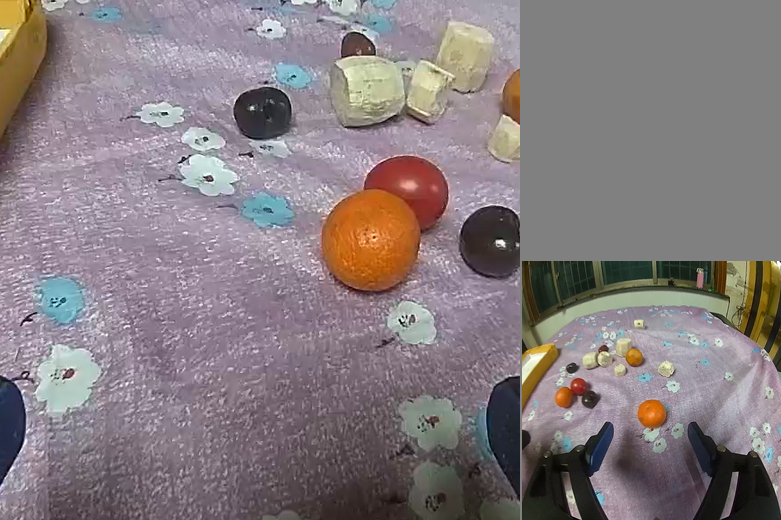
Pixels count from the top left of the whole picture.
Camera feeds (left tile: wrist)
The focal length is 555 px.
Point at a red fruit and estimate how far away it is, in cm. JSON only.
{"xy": [408, 189], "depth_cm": 19.6}
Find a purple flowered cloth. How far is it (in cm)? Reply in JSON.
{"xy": [174, 347], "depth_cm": 17.1}
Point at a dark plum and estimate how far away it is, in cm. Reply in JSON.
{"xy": [490, 240], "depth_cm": 18.8}
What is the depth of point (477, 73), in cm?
27.0
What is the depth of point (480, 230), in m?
0.191
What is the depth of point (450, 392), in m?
0.161
